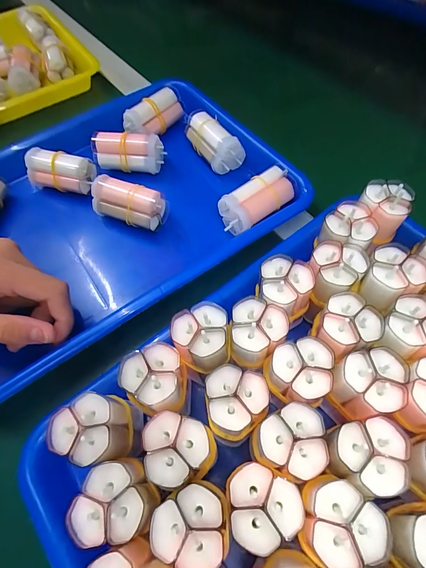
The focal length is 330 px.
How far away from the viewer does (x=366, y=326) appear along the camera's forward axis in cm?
19.4

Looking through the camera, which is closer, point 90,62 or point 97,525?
point 97,525

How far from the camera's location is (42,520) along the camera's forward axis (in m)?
0.190

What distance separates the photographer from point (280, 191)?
294mm

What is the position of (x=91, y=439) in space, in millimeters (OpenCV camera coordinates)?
(-63, 81, 172)

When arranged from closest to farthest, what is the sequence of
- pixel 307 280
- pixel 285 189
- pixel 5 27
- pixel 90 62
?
pixel 307 280
pixel 285 189
pixel 90 62
pixel 5 27

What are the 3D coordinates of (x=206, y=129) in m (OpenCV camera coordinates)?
(-0.006, -0.155, 0.332)

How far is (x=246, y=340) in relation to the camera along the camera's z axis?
0.640 feet

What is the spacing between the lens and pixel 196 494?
0.157 m

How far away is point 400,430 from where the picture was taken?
0.541ft

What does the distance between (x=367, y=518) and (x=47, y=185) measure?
0.366 m

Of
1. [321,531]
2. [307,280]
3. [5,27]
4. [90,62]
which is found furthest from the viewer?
[5,27]

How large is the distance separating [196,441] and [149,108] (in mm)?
332

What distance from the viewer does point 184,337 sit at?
7.74 inches

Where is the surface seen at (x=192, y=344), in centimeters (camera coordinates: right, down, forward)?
(-1.2, 3.5, 19.3)

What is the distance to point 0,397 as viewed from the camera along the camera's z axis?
228mm

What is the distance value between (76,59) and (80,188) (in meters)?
0.280

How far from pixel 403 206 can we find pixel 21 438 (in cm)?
31.8

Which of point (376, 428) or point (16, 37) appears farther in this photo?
point (16, 37)

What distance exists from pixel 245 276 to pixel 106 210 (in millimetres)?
148

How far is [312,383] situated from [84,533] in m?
0.132

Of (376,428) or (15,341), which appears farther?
(15,341)

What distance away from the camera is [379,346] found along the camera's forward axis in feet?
0.608
